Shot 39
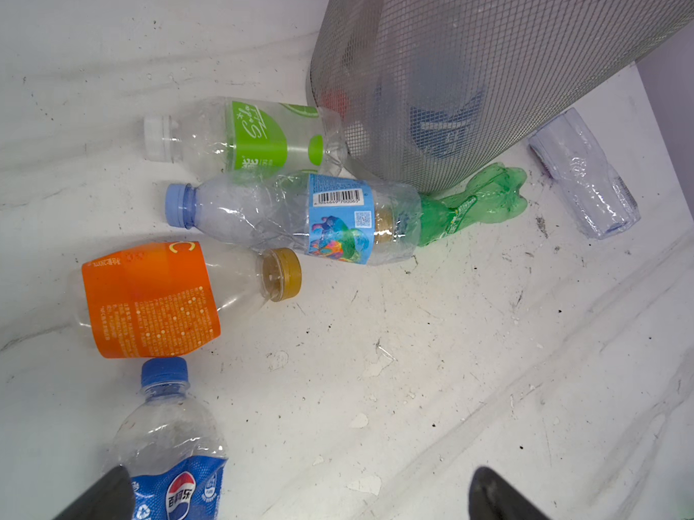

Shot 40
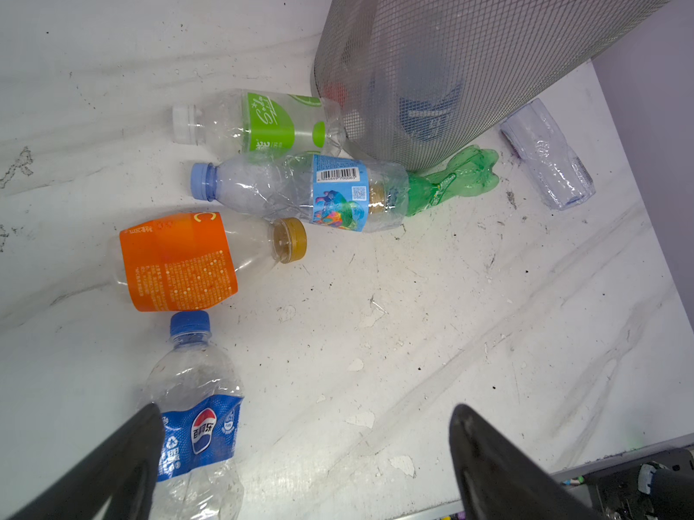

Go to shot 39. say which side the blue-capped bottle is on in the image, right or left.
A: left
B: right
A
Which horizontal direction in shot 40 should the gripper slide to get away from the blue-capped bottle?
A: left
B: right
B
